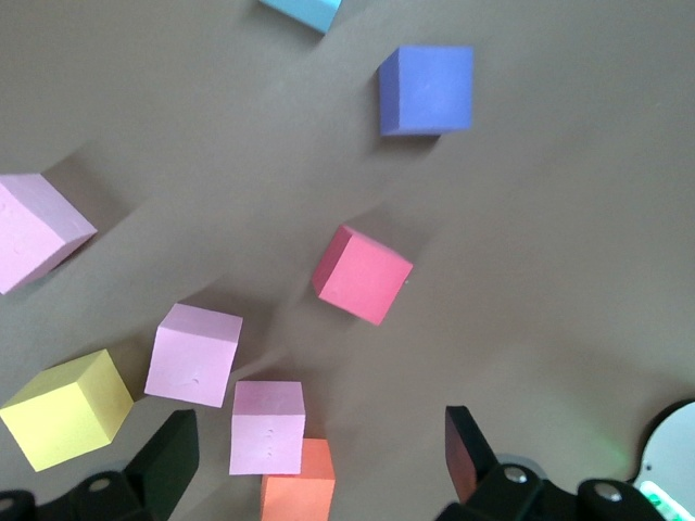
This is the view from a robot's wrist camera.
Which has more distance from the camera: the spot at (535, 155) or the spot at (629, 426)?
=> The spot at (629, 426).
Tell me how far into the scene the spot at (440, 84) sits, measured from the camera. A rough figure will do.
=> 32 cm.
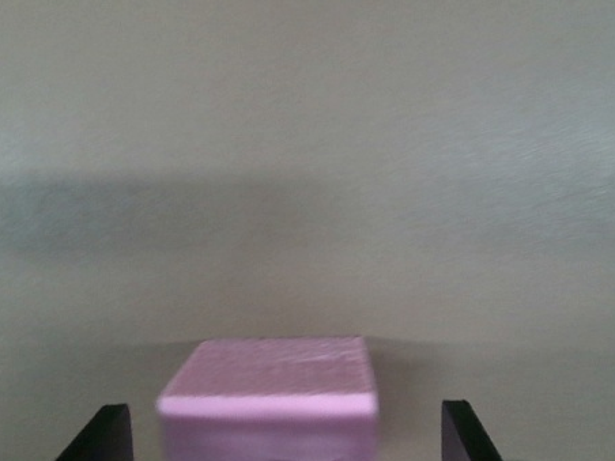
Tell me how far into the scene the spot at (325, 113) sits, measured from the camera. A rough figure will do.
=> 19 cm.
